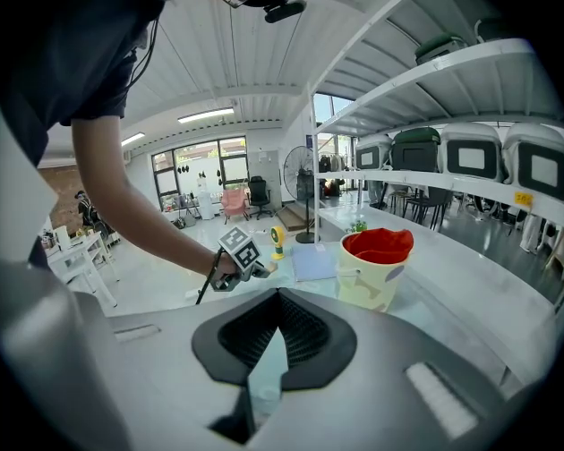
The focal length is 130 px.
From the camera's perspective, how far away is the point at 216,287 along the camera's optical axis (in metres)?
0.308

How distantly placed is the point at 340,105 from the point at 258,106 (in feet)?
9.953

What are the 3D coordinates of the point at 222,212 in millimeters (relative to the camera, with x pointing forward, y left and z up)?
(4159, 1930, 418)

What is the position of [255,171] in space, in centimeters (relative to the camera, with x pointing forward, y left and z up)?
(376.1, 77.6, 159.1)

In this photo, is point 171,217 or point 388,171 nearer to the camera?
point 388,171

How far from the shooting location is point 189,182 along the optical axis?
3.917 m

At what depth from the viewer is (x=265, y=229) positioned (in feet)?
9.237

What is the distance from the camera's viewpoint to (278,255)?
0.633 meters

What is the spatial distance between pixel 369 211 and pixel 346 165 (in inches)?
149.61

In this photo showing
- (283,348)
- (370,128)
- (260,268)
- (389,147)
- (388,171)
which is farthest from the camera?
(370,128)

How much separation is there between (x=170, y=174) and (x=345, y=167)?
19.745 feet

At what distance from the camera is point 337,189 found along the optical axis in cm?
434.6

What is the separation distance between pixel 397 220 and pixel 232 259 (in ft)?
4.171

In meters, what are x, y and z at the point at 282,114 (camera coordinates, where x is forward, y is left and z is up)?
(3.253, -0.012, 3.240)

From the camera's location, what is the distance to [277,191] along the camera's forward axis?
4.013 m

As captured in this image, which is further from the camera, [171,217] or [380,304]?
[171,217]

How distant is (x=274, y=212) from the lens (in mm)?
3947

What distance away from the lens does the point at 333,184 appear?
434.4 centimetres

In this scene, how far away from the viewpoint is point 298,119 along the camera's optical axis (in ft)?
12.235

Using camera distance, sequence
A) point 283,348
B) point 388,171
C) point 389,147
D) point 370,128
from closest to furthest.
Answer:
point 283,348, point 388,171, point 389,147, point 370,128

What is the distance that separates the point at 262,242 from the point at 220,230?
4.254 feet

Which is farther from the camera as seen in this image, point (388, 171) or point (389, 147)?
point (389, 147)

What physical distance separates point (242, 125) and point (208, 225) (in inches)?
126.32
